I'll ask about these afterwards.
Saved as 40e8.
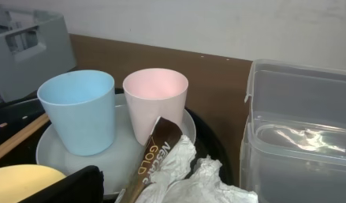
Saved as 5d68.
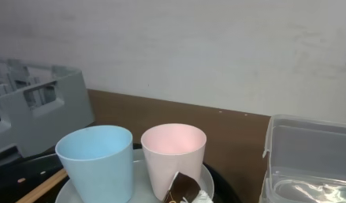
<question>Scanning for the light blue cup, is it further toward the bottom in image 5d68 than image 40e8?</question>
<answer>Yes</answer>
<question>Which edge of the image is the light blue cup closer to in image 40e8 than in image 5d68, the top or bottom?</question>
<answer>Top</answer>
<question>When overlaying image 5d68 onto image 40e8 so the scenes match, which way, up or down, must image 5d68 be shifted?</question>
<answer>Up</answer>
